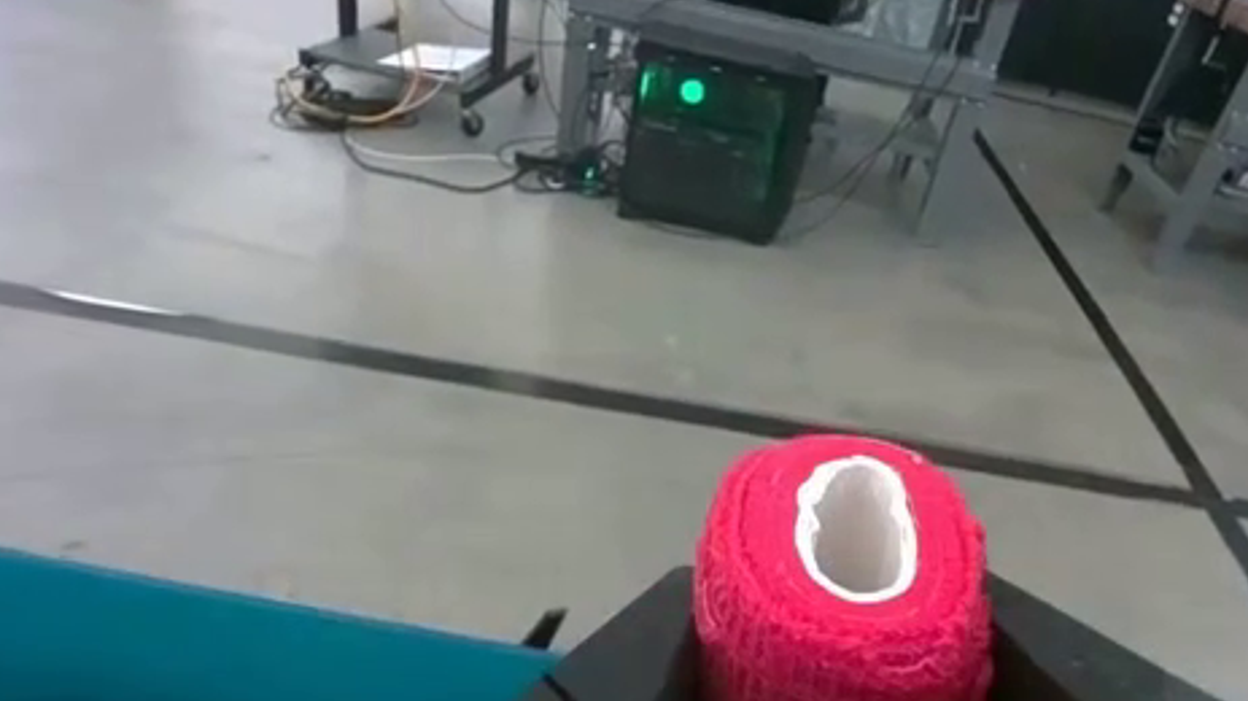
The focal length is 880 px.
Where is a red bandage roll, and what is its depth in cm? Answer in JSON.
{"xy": [842, 610], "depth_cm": 8.1}
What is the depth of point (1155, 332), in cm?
258.5
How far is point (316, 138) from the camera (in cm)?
246.6
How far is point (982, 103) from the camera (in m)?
2.59
